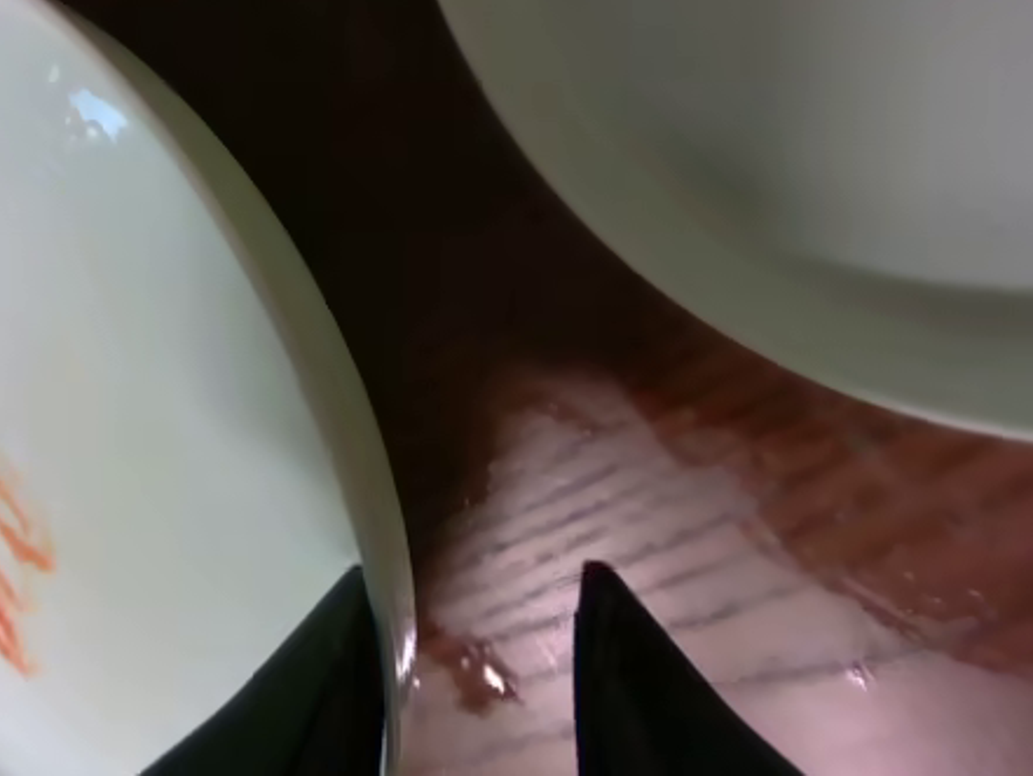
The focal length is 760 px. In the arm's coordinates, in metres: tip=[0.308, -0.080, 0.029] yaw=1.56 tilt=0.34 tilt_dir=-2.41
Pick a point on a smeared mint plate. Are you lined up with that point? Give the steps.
Smeared mint plate: pixel (80, 355)
Going straight down, the gripper lands at: (527, 504)
Gap right in the picture: about -0.072 m
Gap up in the picture: about 0.027 m
Picture right, in the arm's axes = (cos(yaw), sin(yaw)) = (cos(1.56), sin(1.56)) = (0.011, 1.000)
Picture up, in the arm's axes = (-sin(yaw), cos(yaw)) = (-1.000, 0.011)
Move = gap right * picture right + gap up * picture up = -0.072 * (0.011, 1.000) + 0.027 * (-1.000, 0.011) = (-0.028, -0.072) m
New position = tip + move = (0.308, -0.080) + (-0.028, -0.072) = (0.280, -0.152) m
Distance to move = sqrt((-0.028)^2 + (-0.072)^2) = 0.077 m
Lined up (within 0.02 m)? 0.077 >= 0.02, so no
